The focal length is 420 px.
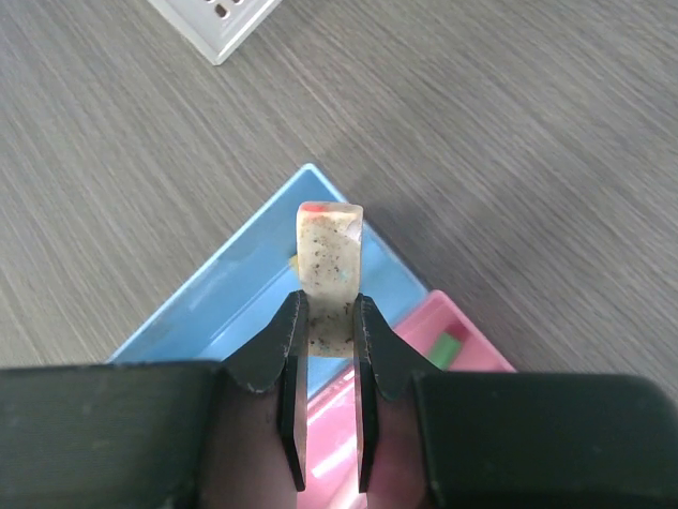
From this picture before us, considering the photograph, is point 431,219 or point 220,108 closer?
point 431,219

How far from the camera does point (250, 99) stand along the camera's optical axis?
0.27 m

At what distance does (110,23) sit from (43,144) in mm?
103

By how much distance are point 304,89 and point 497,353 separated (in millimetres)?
189

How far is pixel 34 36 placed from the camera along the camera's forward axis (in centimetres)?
32.6

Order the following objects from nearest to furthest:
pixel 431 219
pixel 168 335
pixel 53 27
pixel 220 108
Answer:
pixel 168 335, pixel 431 219, pixel 220 108, pixel 53 27

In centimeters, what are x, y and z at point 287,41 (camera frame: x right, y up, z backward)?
(-3.3, 13.6, -26.5)

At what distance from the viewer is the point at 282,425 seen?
0.197ft

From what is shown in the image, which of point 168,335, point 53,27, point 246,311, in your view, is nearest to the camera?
point 168,335

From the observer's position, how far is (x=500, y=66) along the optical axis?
0.23 metres

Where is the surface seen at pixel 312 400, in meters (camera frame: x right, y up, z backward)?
(-0.015, -0.081, -0.233)

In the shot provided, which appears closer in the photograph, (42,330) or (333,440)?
(333,440)

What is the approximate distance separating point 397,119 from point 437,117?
22mm

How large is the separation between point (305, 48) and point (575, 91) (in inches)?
6.21

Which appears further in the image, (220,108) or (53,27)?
(53,27)

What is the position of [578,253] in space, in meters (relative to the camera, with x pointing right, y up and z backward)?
(0.121, 0.001, -0.209)

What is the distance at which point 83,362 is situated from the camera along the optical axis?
284mm

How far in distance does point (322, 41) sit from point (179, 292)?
177 mm

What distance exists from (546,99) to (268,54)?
0.17 m

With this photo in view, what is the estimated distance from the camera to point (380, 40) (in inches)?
9.78

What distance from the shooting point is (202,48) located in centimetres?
27.4

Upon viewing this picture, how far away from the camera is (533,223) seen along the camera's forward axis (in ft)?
0.71

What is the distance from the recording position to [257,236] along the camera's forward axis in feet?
0.63
